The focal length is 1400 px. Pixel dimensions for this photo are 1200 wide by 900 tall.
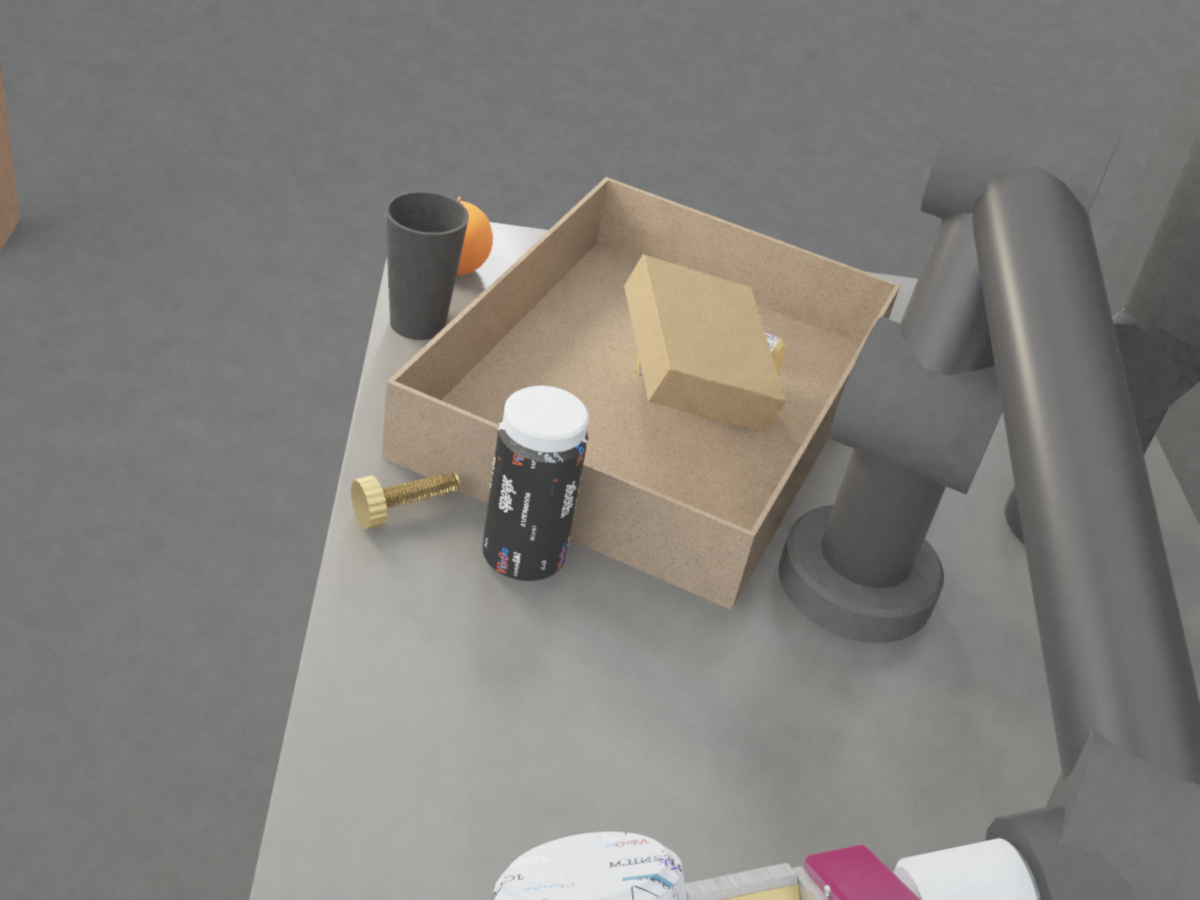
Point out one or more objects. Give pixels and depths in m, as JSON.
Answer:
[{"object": "cup", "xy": [422, 260], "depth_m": 1.169}, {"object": "bolt", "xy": [379, 500], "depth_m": 1.018}]

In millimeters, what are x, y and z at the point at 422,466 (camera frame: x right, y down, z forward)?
(-138, 13, 1090)

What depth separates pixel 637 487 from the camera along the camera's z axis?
1.007 metres

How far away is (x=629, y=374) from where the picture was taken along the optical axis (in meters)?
1.234

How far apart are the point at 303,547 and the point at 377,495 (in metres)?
0.982

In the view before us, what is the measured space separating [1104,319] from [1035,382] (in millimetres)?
64

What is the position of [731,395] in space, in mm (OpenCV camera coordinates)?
(102, -42, 1092)

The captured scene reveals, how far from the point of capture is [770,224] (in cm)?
286.8

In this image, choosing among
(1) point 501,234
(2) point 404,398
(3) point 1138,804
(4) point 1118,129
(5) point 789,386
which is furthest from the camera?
(1) point 501,234

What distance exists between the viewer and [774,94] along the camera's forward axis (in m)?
3.355

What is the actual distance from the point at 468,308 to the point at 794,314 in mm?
352

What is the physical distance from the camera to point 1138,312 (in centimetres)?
101.5

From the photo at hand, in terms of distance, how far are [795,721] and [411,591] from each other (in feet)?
0.931

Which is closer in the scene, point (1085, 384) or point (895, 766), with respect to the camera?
point (1085, 384)

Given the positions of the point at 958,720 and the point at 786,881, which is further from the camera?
the point at 958,720

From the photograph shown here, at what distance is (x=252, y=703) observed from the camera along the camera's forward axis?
68.59 inches

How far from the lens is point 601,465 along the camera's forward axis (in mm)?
1133

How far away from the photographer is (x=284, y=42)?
3.167 m
